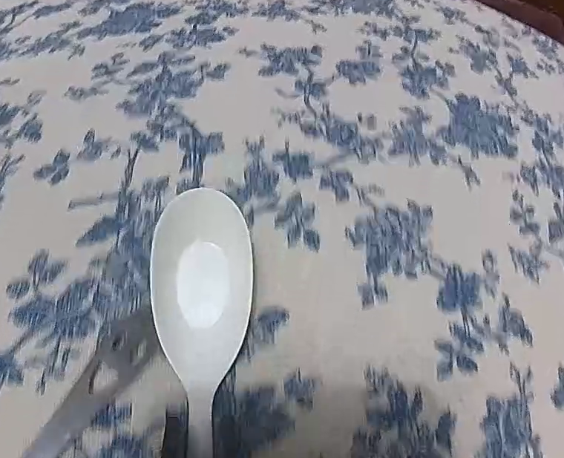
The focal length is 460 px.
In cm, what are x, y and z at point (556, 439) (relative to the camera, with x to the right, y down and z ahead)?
(10.6, 6.8, 13.4)

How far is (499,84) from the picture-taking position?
0.294 metres

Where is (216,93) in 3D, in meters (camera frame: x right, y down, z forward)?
(-0.031, -0.070, 0.226)

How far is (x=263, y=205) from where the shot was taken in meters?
0.179

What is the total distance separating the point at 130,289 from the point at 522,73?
1.106 ft

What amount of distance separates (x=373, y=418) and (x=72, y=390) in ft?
0.307

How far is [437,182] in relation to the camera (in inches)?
8.10

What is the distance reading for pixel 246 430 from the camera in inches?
4.83

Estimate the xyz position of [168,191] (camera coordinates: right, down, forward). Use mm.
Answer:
(-44, -16, 178)

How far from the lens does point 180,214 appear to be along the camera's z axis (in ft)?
0.486

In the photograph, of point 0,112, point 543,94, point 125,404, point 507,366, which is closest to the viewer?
point 125,404

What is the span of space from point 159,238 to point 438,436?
11.1cm

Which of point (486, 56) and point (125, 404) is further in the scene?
point (486, 56)

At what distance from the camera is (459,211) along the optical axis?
19.6 centimetres

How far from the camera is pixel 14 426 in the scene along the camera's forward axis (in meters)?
0.110

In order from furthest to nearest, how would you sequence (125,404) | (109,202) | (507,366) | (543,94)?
1. (543,94)
2. (109,202)
3. (507,366)
4. (125,404)

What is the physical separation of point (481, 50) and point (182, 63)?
0.788 ft

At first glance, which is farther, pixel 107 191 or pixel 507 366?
pixel 107 191

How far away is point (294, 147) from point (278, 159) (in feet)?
0.039

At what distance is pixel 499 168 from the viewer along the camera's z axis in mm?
224

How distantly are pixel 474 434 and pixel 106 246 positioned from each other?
14.4 centimetres

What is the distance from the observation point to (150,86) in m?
0.225

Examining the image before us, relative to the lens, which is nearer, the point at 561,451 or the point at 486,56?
the point at 561,451
